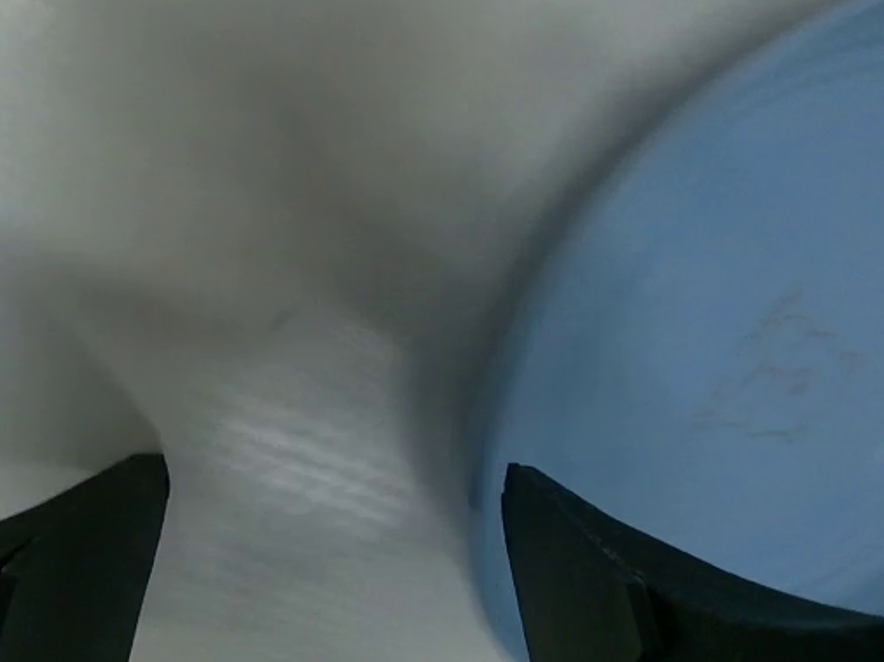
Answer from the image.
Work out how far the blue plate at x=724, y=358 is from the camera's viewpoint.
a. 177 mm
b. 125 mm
a.
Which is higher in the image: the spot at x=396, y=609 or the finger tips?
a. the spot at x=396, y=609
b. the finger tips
b.
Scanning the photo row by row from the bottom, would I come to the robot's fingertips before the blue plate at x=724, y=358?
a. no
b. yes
b.
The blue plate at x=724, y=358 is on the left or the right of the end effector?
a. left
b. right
b.
